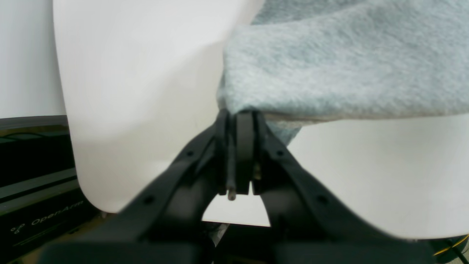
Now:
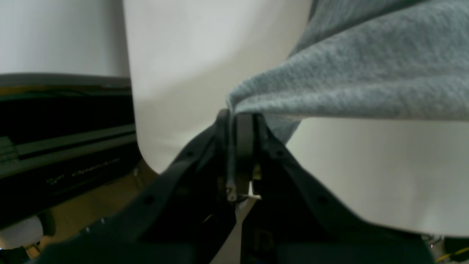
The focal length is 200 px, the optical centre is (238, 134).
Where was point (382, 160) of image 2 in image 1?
hidden
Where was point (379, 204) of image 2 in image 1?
hidden
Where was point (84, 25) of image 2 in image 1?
[29, 69]
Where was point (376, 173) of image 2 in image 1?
hidden
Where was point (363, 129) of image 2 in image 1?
hidden
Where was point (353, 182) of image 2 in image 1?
hidden
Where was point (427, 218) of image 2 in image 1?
hidden
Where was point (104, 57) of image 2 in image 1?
[52, 99]
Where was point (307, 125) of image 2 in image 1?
hidden
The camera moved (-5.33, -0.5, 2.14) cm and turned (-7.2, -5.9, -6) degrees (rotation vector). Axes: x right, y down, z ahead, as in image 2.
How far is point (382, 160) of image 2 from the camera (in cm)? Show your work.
Same point in image 1: hidden, so can't triangulate
Depth by eye: about 16.3 cm
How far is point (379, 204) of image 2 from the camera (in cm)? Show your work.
Same point in image 1: hidden, so can't triangulate
Depth by eye: about 17.0 cm
